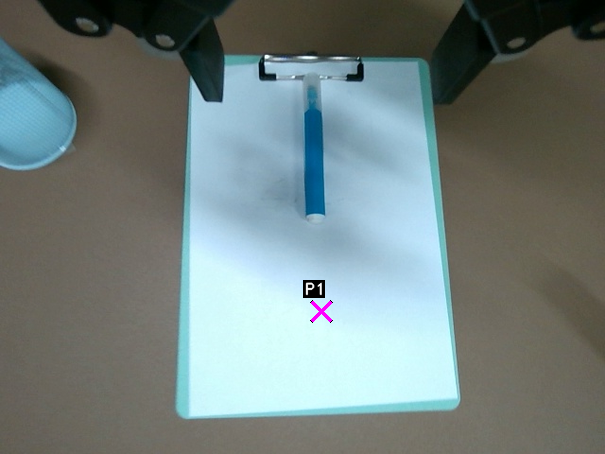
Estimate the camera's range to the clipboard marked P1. 298 mm
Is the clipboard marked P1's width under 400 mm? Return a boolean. true
